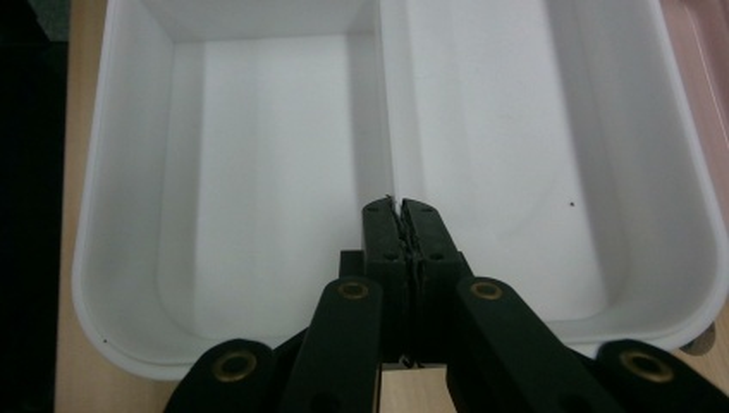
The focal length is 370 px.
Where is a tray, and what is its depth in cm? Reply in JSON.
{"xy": [267, 172], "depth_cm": 22.2}
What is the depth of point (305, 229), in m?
0.214
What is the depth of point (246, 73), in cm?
23.6
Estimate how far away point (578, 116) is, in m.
0.227
